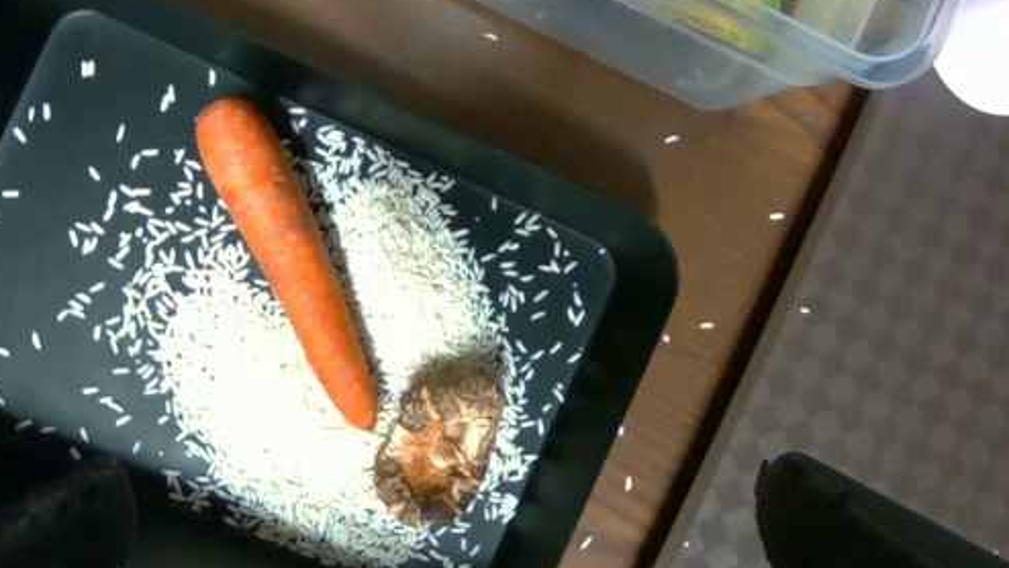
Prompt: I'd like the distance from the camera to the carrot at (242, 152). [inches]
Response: The depth is 9.4 inches.

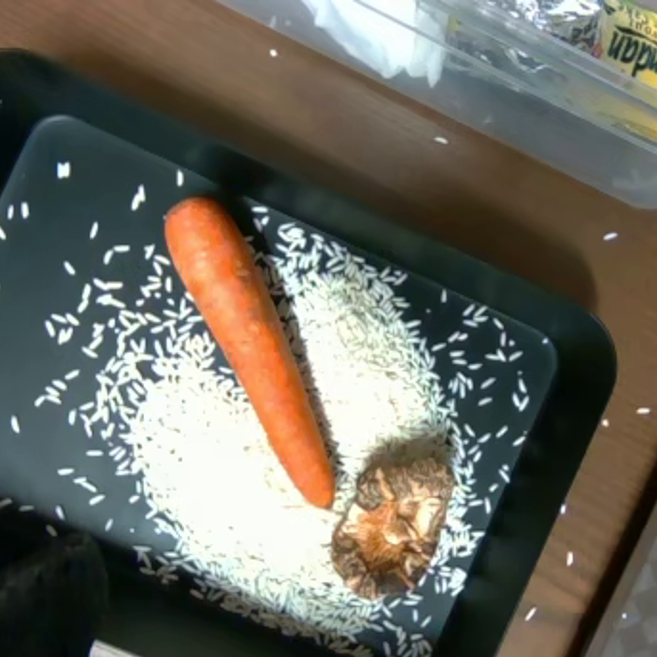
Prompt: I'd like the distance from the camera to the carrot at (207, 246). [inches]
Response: The depth is 9.4 inches.

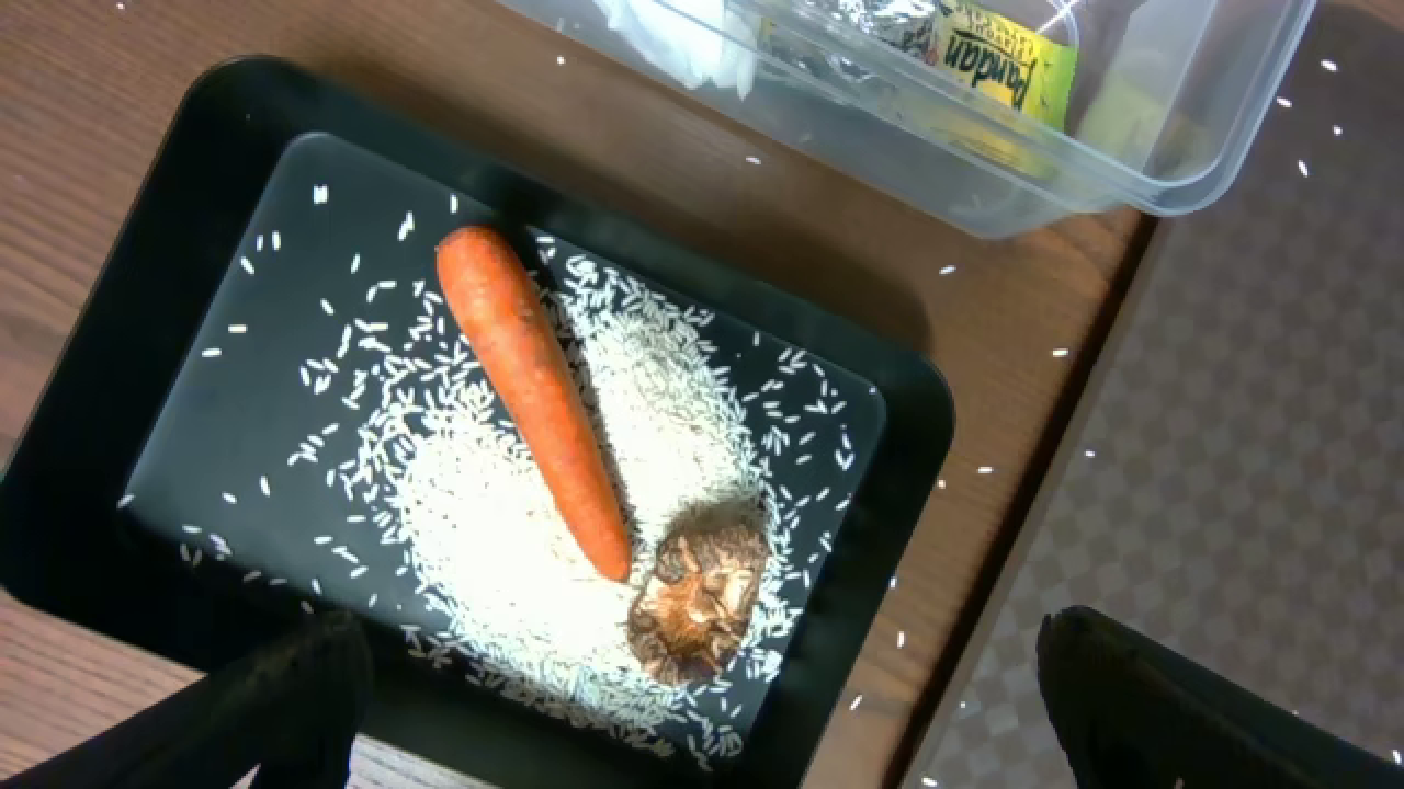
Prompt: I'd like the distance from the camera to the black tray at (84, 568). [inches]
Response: The depth is 9.4 inches.

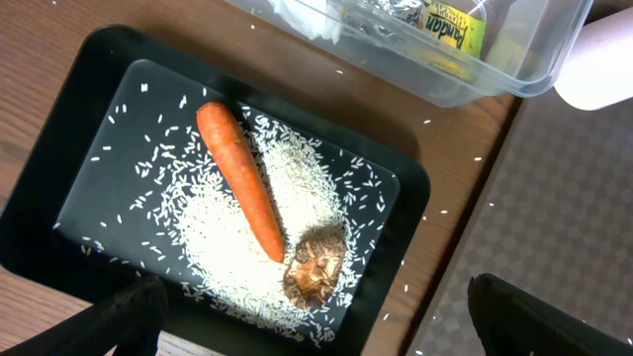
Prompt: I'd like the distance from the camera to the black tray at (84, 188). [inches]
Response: The depth is 10.0 inches.

